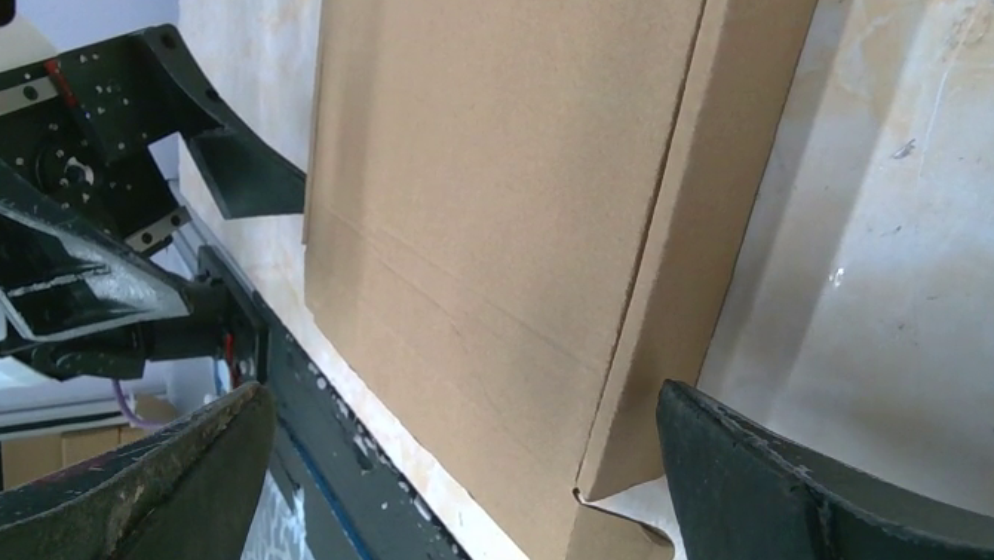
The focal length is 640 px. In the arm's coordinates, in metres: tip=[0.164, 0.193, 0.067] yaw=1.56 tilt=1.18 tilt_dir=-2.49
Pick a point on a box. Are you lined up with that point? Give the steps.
Box: at (554, 79)
Where the gripper would land if it went straight down: (545, 384)
Offset right in the picture ≈ 0.006 m
Offset up in the picture ≈ 0.074 m
Picture right, in the arm's axes = (cos(yaw), sin(yaw)) = (cos(1.56), sin(1.56)) = (0.011, 1.000)
Picture up, in the arm's axes = (-sin(yaw), cos(yaw)) = (-1.000, 0.011)
Move = offset right × picture right + offset up × picture up = 0.006 × (0.011, 1.000) + 0.074 × (-1.000, 0.011) = (-0.074, 0.007) m
Goal = tip + move = (0.164, 0.193) + (-0.074, 0.007) = (0.090, 0.200) m
Length of the move = √((-0.074)² + 0.007²) = 0.074 m
Lined up (within 0.02 m)? 0.074 ≥ 0.02, so no
